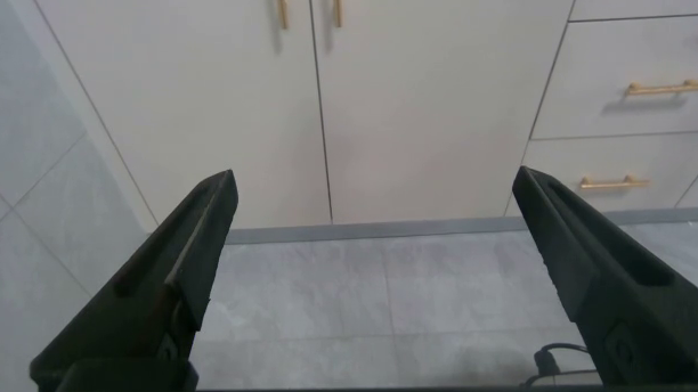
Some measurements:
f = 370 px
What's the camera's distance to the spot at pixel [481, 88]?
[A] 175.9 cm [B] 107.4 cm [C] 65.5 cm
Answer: C
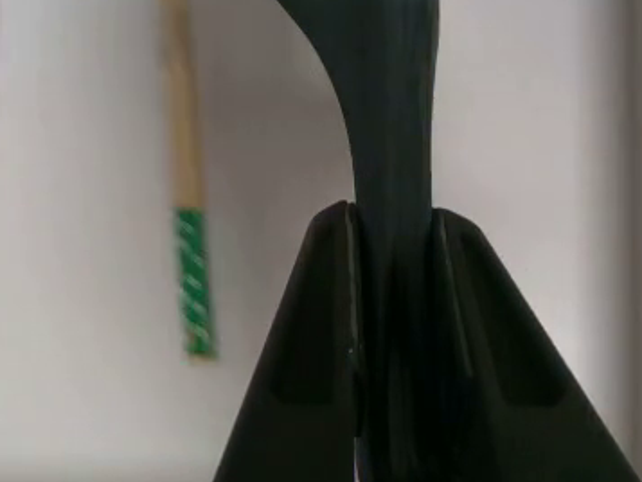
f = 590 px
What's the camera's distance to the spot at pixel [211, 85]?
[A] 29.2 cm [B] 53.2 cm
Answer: A
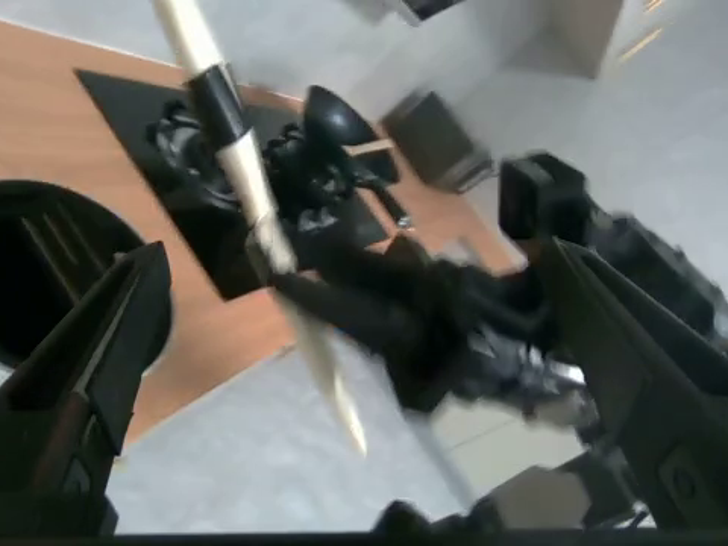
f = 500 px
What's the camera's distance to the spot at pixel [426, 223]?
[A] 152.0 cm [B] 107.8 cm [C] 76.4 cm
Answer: A
